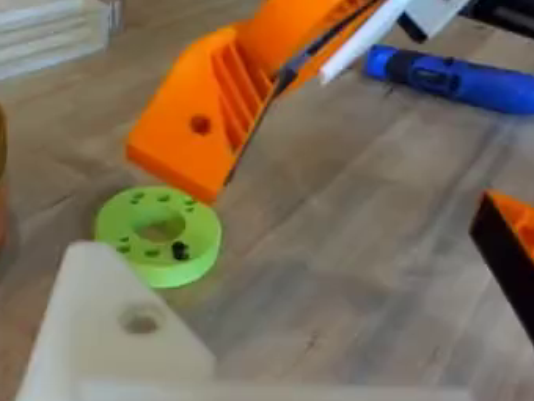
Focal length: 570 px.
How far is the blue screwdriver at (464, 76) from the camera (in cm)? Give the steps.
Actual span ≈ 4.4 cm
Opposite edges: (460, 101), (468, 61)
Span in pixels = sqrt((468 - 460)^2 + (101 - 61)^2) = 41 px
Depth = focal length * actual span / span in pixels = 570 * 4.4 / 41 = 61.2 cm
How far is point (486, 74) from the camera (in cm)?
62.5
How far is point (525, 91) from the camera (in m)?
0.613
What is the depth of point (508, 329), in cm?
38.4
